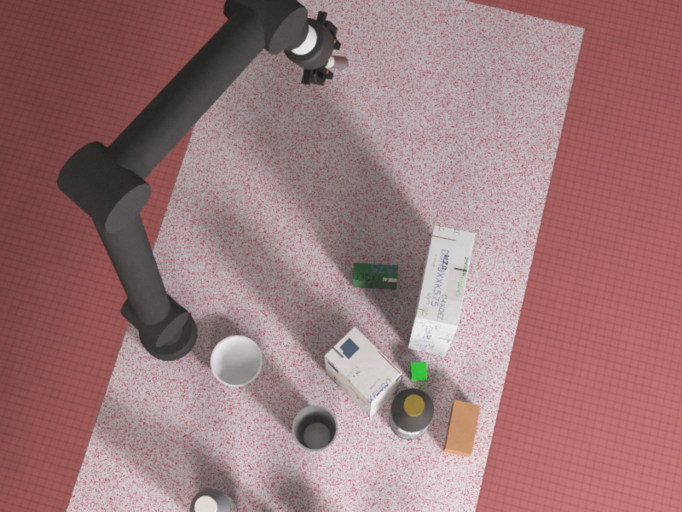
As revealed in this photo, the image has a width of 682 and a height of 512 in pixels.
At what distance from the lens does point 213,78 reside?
122.5cm

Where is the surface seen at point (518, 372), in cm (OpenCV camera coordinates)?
(42.9, 28.1, 260.7)

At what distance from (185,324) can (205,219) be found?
0.19 m

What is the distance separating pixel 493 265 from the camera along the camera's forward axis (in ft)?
5.87

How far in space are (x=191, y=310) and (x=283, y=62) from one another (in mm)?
470

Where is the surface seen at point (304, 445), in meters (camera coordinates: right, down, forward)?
(-0.056, 0.291, 1.662)

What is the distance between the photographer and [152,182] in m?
2.76

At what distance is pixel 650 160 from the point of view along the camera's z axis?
2.76 m

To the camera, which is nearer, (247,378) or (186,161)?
(247,378)

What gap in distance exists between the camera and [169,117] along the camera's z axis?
3.926 ft

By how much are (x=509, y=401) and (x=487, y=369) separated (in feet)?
2.89

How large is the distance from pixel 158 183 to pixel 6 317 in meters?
0.50

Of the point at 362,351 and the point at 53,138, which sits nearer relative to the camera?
the point at 362,351

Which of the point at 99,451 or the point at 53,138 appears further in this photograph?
the point at 53,138

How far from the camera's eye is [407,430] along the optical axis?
1610 millimetres

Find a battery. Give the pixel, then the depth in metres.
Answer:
(337,62), 1.482 metres

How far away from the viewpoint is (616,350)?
2.62m

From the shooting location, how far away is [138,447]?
5.603 ft
